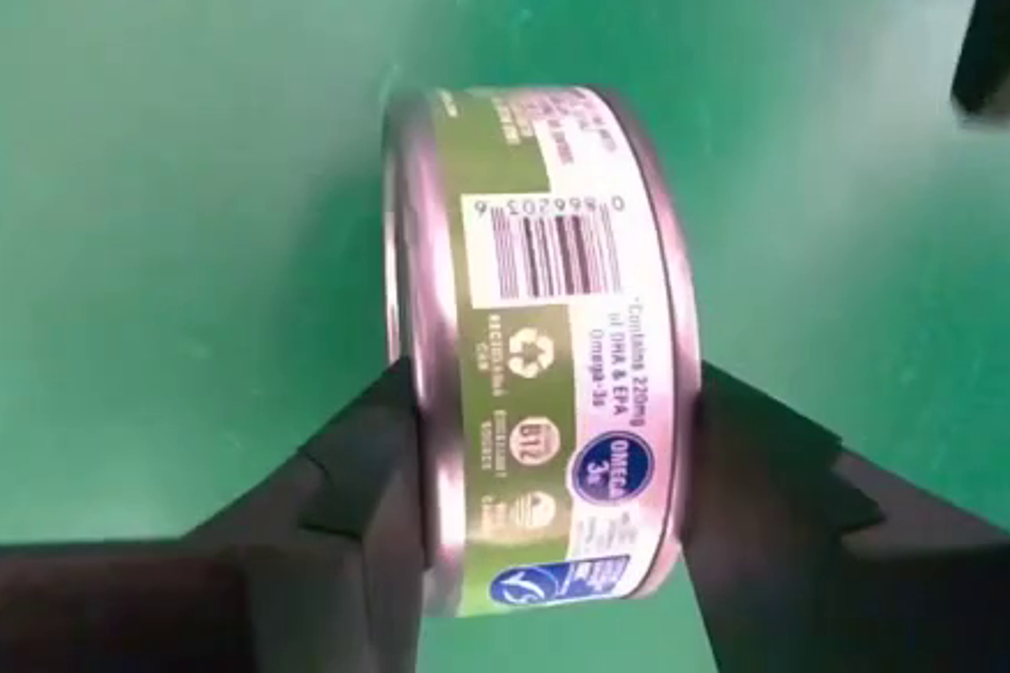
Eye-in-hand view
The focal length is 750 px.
Can you estimate how wide the can actually is? 1.4 inches.
What is the maximum extent of the can? 2.7 inches.
